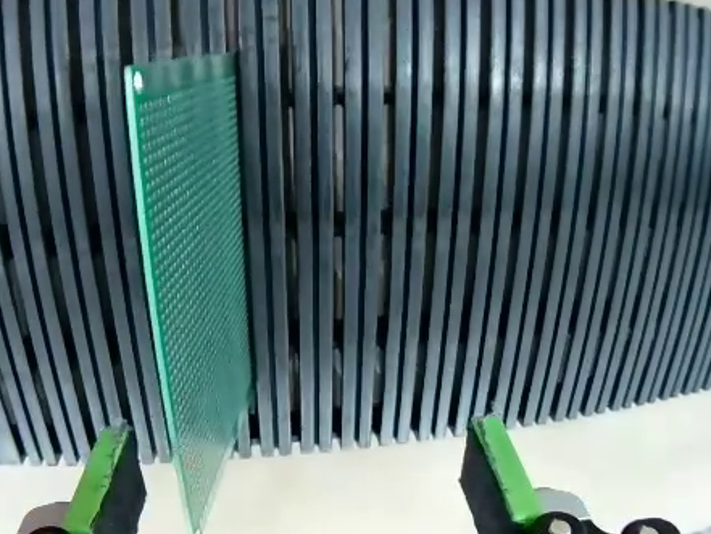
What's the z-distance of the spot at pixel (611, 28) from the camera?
18.3 centimetres
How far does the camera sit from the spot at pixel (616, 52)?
18.7 centimetres
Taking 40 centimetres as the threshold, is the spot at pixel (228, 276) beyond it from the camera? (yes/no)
no
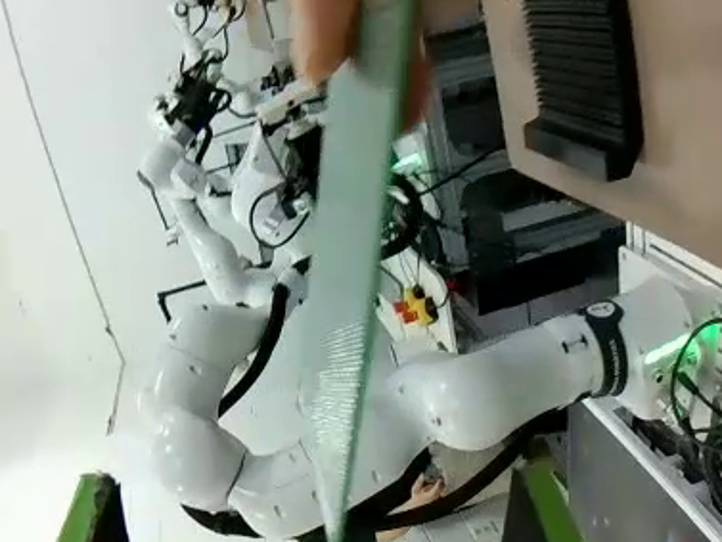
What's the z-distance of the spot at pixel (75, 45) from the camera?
463.1 centimetres
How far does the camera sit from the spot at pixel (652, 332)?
85.0 centimetres
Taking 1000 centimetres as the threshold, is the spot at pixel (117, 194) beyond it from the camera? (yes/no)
no
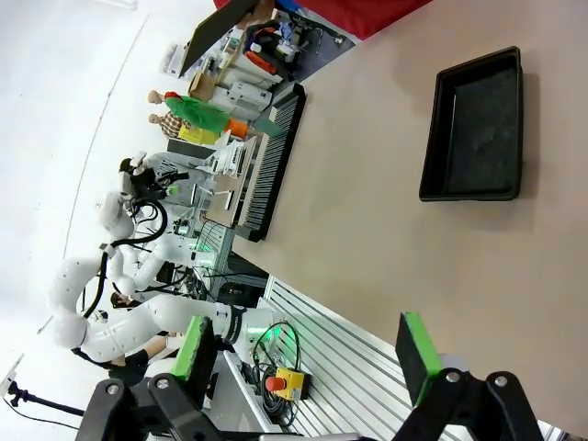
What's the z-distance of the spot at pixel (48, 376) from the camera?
281.5 centimetres
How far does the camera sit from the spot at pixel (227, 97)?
532.6 centimetres
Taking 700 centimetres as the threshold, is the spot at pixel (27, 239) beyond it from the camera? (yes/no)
no
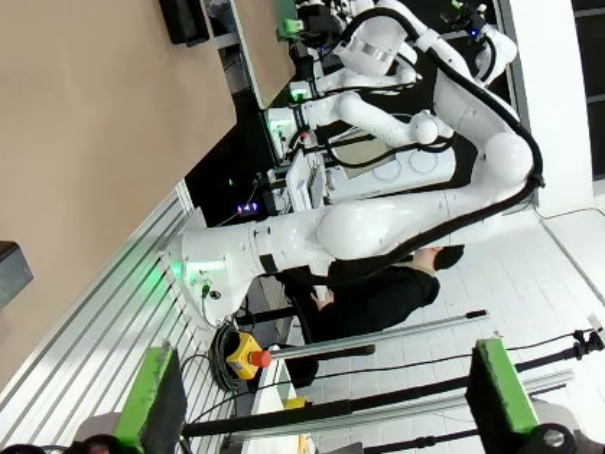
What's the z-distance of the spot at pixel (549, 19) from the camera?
424.5 centimetres
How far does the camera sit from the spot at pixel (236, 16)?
185.0 centimetres
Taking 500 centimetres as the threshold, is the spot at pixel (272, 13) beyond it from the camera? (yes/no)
no
